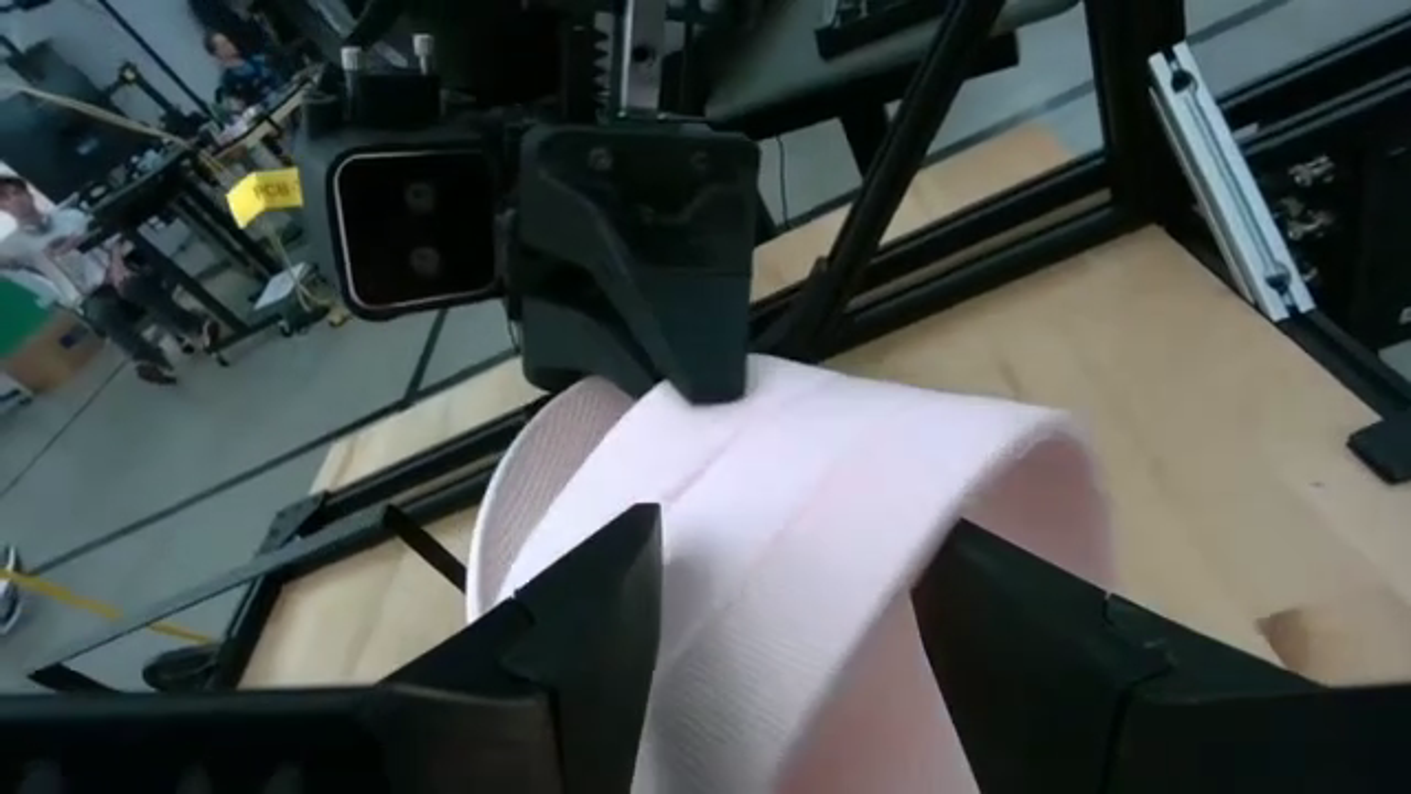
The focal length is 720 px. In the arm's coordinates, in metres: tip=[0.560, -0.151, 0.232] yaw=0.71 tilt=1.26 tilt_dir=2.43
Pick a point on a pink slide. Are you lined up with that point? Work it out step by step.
Pink slide: at (816, 481)
Where the gripper would land if it went straight down: (777, 528)
Gap right in the image ≈ 0.008 m
Gap up in the image ≈ 0.003 m
Image right, in the arm's axes = (cos(yaw), sin(yaw)) = (cos(0.71), sin(0.71)) = (0.758, 0.652)
Image up, in the arm's axes = (-sin(yaw), cos(yaw)) = (-0.652, 0.758)
Move = gap right × image right + gap up × image up = 0.008 × (0.758, 0.652) + 0.003 × (-0.652, 0.758) = (0.004, 0.007) m
Target = tip + move = (0.560, -0.151) + (0.004, 0.007) = (0.564, -0.144) m
Length of the move = √(0.004² + 0.007²) = 0.008 m
Lined up (within 0.02 m)? 0.008 < 0.02, so yes
